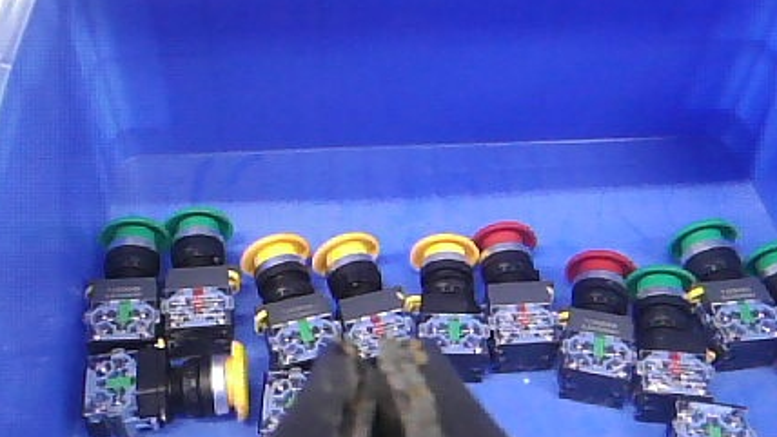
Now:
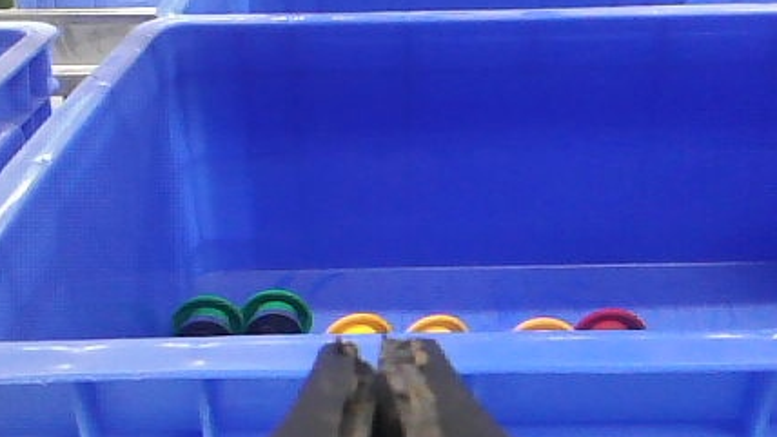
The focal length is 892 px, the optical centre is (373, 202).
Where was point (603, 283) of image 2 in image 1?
[506, 165]
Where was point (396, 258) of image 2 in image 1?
[312, 141]
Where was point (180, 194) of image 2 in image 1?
[94, 99]
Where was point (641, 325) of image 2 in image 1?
[534, 238]
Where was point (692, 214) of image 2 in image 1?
[594, 100]
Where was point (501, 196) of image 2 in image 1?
[414, 88]
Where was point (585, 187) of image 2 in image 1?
[495, 79]
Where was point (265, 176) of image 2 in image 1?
[179, 74]
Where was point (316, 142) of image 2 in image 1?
[229, 43]
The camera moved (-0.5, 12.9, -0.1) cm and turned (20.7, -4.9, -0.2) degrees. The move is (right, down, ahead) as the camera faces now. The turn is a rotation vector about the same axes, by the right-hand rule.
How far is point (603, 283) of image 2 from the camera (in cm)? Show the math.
In image 1: (506, 165)
Lens distortion: small
Without the rotation = (506, 165) rotated by (-20.7, 4.9, 0.2) degrees = (595, 501)
Disparity in y = 501 - 283 = 218 px
Pixels from centre = 501 - 202 = 299 px
Depth = (focal length * move down - pixels from centre * move ahead) / disparity = (892 * 12.9 - 299 * (-0.1)) / 218 = (11506.8 - (-29.9)) / 218 = 11536.7 / 218 = 52.9 cm
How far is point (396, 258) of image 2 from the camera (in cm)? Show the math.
In image 1: (312, 141)
Lens distortion: small
Without the rotation = (312, 141) rotated by (-20.7, 4.9, 0.2) degrees = (388, 471)
Disparity in y = 471 - 258 = 213 px
Pixels from centre = 471 - 202 = 269 px
Depth = (focal length * move down - pixels from centre * move ahead) / disparity = (892 * 12.9 - 269 * (-0.1)) / 213 = (11506.8 - (-26.9)) / 213 = 11533.7 / 213 = 54.1 cm
